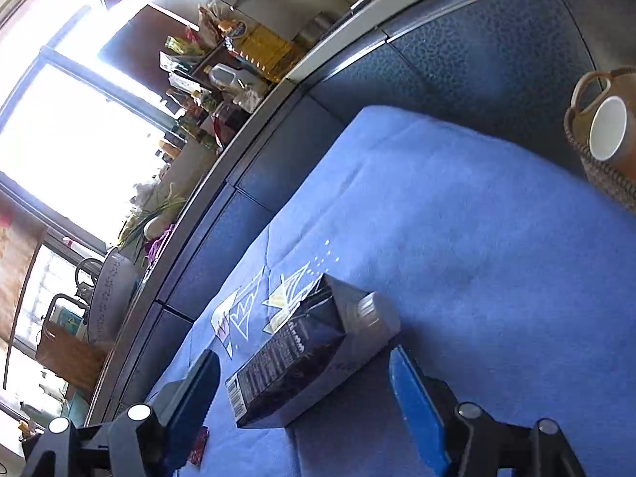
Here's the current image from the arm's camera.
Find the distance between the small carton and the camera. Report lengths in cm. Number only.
15.5
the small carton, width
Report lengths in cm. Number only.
5.2
